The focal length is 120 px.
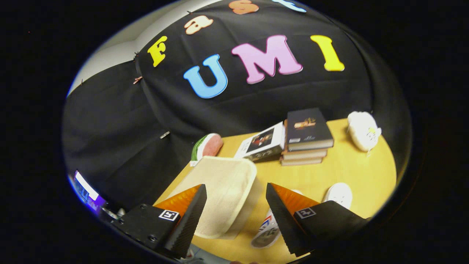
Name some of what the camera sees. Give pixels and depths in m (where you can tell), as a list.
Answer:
- yellow table (352, 168)
- watermelon-slice toy (207, 146): 0.659 m
- cream fabric storage box (223, 190)
- white book (262, 143): 0.500 m
- white plush toy (363, 131)

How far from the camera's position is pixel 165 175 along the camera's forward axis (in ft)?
2.986

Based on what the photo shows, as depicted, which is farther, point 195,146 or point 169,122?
point 169,122

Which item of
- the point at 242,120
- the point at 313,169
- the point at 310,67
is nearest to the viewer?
the point at 313,169

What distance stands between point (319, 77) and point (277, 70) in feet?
0.911

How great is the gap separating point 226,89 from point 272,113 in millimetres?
362

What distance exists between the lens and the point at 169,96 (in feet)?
2.731

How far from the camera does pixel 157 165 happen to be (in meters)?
0.885

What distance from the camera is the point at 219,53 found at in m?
0.591

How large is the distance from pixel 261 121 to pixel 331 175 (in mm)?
608

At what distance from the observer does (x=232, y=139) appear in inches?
33.12

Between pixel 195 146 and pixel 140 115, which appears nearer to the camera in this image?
pixel 195 146

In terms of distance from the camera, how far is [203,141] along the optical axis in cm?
67.3

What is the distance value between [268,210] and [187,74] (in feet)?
3.332

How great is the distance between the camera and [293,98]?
66.2 cm

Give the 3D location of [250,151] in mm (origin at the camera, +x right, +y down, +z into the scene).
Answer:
(54, 72, 516)

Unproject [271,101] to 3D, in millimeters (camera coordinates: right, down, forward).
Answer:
(214, -256, 718)

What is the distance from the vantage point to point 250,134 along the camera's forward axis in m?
0.795
